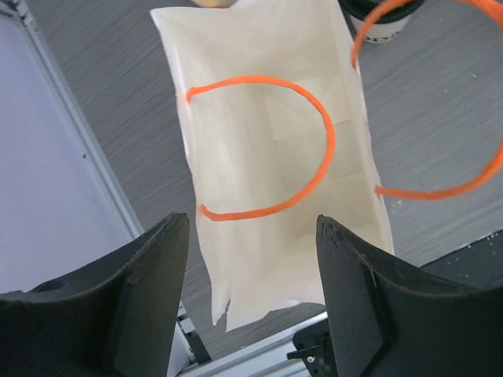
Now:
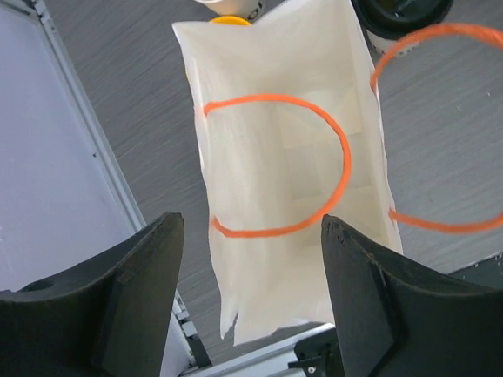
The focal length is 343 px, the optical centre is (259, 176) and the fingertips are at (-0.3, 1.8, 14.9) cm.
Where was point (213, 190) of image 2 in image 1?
[199, 176]
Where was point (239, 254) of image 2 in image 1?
[228, 239]
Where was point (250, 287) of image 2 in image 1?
[241, 275]
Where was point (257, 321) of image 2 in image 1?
[250, 308]
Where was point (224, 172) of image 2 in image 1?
[210, 160]
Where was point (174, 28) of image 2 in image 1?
[153, 15]
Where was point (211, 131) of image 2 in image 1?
[195, 118]
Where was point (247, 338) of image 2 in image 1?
[240, 323]
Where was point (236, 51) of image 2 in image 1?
[217, 38]
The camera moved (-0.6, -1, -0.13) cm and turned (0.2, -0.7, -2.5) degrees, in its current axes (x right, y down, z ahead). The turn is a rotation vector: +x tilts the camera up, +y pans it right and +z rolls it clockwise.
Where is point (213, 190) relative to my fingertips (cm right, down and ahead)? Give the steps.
Match in image 1: (199, 176)
Lens distortion: small
Without the rotation = (199, 176) rotated by (-0.2, 0.7, 2.5) degrees = (203, 175)
Shift in y = 175 − 190 = -15 px
Pixels from centre = 175 − 176 = -1 px
Depth = (focal length × move down − pixels from centre × move ahead) ÷ shift = (343 × (-1) − (-1) × (-0.13)) ÷ (-15) = (-343 − 0.13) ÷ (-15) = -343.13 ÷ (-15) = 22.9 cm
Right of the camera = (x − centre x) × depth ÷ focal length = (213 − 259) × 22.9 ÷ 343 = -3.1 cm
Down from the camera = (y − centre y) × depth ÷ focal length = (190 − 176) × 22.9 ÷ 343 = 0.9 cm
Offset = (right, down, depth) − fingertips = (-3.1, 0.9, 22.9) − (-0.3, 1.8, 14.9) = (-2.8, -0.9, 8.0) cm
Between the fingers? no
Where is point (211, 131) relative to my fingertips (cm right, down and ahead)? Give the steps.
Match in image 1: (195, 118)
Lens distortion: small, but there's too little parallax to triangulate reliably
Depth ≈ 23.1 cm
Right of the camera = (x − centre x) × depth ÷ focal length = (211 − 259) × 23.1 ÷ 343 = -3.2 cm
Down from the camera = (y − centre y) × depth ÷ focal length = (131 − 176) × 23.1 ÷ 343 = -3.0 cm
Offset = (right, down, depth) − fingertips = (-3.2, -3.0, 23.1) − (-0.3, 1.8, 14.9) = (-2.9, -4.8, 8.2) cm
Between the fingers? no
